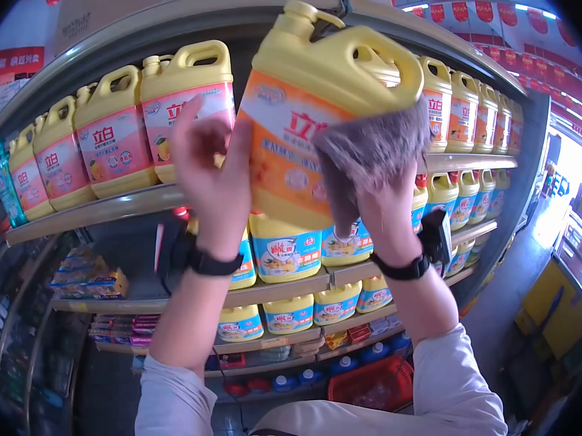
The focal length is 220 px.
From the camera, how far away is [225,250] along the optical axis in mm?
224

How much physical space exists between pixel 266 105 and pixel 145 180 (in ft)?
0.880

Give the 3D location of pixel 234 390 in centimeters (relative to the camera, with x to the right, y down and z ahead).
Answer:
(-29.2, 92.4, 90.1)

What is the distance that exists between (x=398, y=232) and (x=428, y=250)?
6.7cm

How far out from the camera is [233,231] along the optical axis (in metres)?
0.219

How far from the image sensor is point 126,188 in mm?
311

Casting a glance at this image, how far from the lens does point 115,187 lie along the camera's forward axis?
305 millimetres

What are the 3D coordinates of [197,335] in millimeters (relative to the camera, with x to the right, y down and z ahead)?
(-117, 149, 236)

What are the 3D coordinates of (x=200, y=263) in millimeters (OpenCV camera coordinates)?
(-96, 49, 219)

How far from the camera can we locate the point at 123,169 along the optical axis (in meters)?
0.285

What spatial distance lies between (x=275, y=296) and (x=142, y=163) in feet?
1.435

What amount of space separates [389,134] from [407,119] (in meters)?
0.021

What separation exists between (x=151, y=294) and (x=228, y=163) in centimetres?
48.4

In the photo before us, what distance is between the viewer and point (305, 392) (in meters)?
1.069

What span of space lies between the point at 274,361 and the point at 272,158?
0.896m

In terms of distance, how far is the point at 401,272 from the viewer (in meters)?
0.224

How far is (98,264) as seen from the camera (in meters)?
0.469

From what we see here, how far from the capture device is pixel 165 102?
0.252 metres
